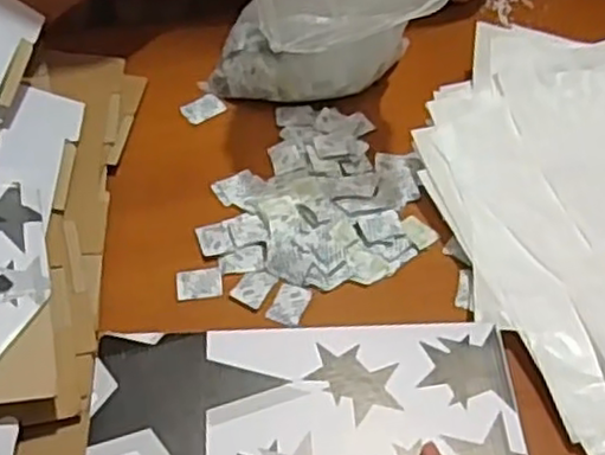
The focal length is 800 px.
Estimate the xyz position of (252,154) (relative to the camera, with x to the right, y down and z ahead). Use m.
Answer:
(-0.050, -0.073, 0.803)

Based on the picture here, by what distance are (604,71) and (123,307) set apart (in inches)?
20.91

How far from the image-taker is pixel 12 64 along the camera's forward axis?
0.727 metres

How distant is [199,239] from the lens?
0.727 metres

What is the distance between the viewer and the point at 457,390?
535 mm

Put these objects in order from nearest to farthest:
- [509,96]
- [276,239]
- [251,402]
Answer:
[251,402]
[276,239]
[509,96]

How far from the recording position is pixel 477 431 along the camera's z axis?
518mm

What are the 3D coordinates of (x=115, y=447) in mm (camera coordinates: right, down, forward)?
(-119, 140, 502)

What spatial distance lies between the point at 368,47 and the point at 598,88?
0.234 m

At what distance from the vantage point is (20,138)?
2.378 ft

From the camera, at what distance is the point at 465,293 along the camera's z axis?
702mm

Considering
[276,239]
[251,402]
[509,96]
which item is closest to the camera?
[251,402]

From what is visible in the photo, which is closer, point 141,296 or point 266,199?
point 141,296

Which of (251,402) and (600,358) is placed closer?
(251,402)

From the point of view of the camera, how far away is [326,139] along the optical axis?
0.792 m

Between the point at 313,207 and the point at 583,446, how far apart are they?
11.85 inches

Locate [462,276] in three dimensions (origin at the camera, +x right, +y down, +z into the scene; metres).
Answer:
(0.142, 0.044, 0.715)

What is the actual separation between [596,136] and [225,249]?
0.373m

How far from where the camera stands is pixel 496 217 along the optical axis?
0.724 meters

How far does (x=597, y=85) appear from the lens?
2.671 ft

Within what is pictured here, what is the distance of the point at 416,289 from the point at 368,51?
0.249 meters

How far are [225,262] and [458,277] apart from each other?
0.685ft
